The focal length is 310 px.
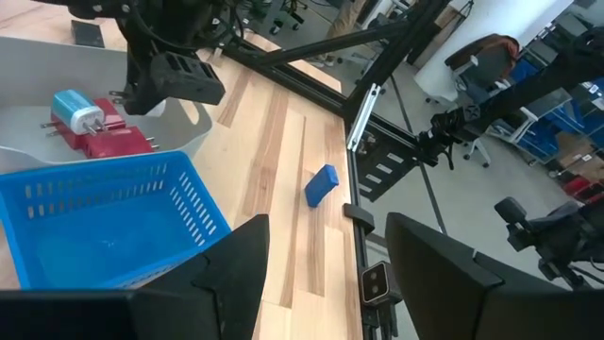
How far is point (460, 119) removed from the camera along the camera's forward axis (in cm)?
72.0

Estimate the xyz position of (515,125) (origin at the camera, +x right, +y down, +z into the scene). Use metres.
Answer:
(2.391, -0.538, 3.419)

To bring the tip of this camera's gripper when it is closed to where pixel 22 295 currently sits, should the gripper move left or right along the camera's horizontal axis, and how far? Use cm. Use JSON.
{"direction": "left", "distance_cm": 4.2}

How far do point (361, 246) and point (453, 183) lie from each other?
2915 mm

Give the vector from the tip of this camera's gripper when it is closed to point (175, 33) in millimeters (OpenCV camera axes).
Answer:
(-125, -143, 161)

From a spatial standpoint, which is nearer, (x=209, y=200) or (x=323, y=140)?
(x=209, y=200)

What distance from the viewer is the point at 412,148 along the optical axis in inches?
30.14

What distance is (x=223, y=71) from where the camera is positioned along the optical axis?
58.9 centimetres

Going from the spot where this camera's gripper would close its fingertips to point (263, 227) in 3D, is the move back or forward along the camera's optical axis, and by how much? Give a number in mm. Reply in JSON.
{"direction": "back", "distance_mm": 17}

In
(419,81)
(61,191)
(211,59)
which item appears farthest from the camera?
(419,81)

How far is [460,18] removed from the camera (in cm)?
417.7

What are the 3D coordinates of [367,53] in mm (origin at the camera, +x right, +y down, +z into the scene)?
(738, -1387, 3541)

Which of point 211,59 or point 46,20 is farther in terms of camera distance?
point 211,59

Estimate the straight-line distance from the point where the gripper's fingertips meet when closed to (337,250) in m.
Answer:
0.344

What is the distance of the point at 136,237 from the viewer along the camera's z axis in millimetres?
304

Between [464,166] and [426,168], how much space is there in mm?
866

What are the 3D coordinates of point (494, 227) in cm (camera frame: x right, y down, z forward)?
(178.1, 50.9, 284.2)

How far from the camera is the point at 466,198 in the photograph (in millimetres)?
2954

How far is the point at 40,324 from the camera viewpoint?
0.035 metres

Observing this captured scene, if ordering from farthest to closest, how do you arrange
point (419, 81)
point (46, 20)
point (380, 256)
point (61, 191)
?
point (419, 81) → point (380, 256) → point (46, 20) → point (61, 191)

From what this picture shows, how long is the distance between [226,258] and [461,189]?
3358 millimetres

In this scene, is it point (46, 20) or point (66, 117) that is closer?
point (66, 117)

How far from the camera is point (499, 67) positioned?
360.6 cm

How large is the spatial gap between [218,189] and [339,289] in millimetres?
204

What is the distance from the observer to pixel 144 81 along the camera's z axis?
0.292 m

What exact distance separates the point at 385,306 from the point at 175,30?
0.372 meters

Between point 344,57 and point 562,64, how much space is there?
3.177 metres
